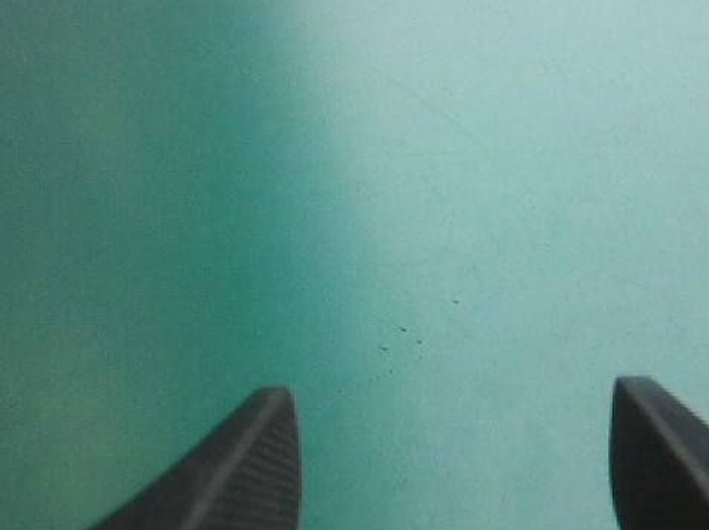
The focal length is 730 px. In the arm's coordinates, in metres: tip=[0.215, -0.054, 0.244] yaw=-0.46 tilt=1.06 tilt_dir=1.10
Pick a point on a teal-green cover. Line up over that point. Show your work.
Teal-green cover: pixel (452, 144)
Spot straight below the gripper: below the picture
Error right in the picture: about 0.008 m
Error up in the picture: about 0.261 m
Picture right, in the arm's axes = (cos(yaw), sin(yaw)) = (cos(-0.46), sin(-0.46)) = (0.896, -0.444)
Picture up, in the arm's axes = (-sin(yaw), cos(yaw)) = (0.444, 0.896)
Move = error right * picture right + error up * picture up = 0.008 * (0.896, -0.444) + 0.261 * (0.444, 0.896) = (0.123, 0.230) m
Target = tip + move = (0.215, -0.054) + (0.123, 0.230) = (0.338, 0.176) m
Length of the move = sqrt(0.123^2 + 0.230^2) = 0.261 m
Already lined up (within 0.02 m)? 0.261 >= 0.02, so no
